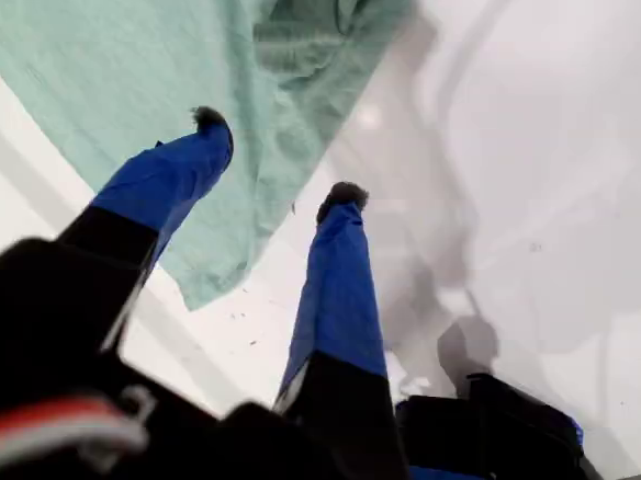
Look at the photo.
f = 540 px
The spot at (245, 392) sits 0.403 m from the camera.
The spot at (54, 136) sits 0.333 m from the camera.
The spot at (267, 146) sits 0.298 m from the camera.
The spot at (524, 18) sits 0.234 m from the camera.
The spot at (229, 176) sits 0.314 m from the camera.
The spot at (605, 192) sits 0.254 m from the camera.
